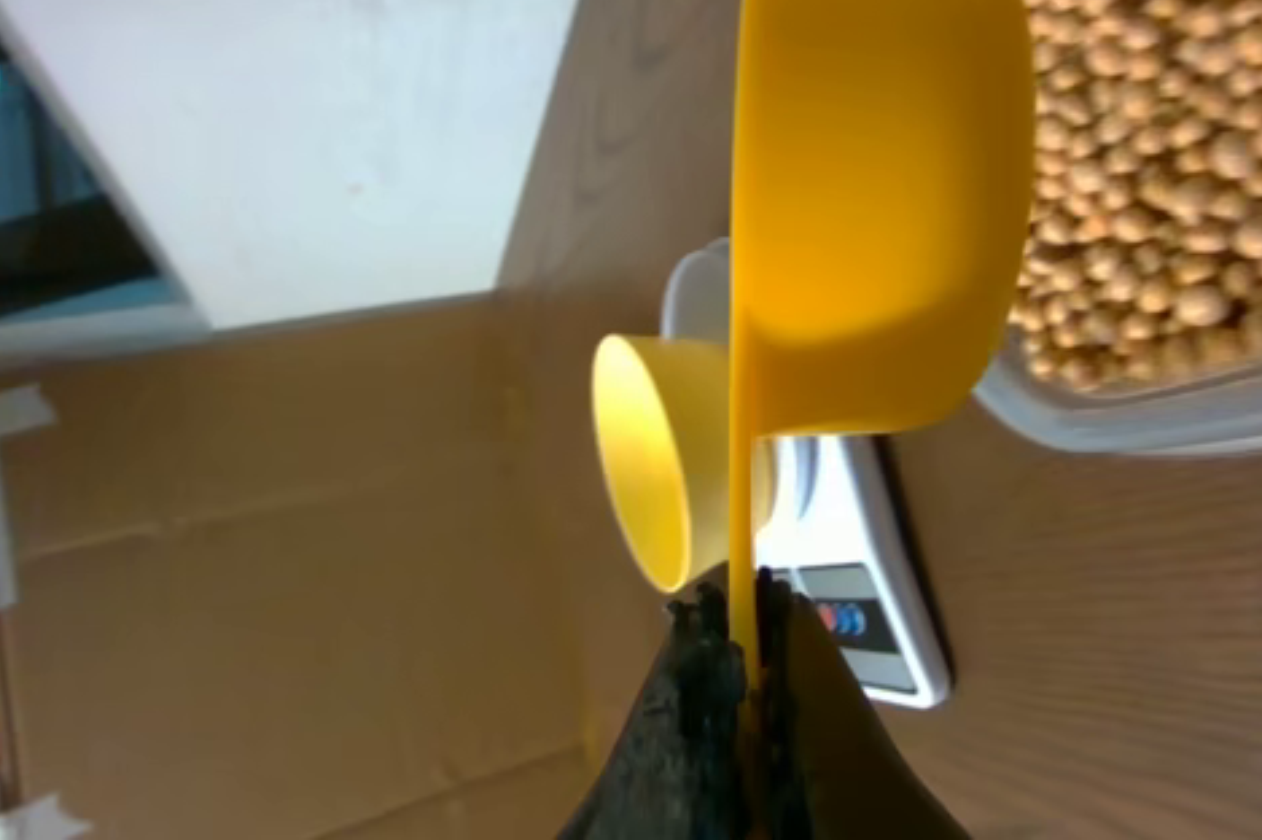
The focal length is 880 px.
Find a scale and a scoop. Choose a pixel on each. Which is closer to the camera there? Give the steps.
Scale: pixel (827, 545), depth ~ 37.4 cm
Scoop: pixel (881, 68), depth ~ 9.0 cm
Depths: 9.0 < 37.4
Closer: scoop
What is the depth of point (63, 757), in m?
0.919
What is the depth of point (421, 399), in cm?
114.2
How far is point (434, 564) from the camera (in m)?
1.090
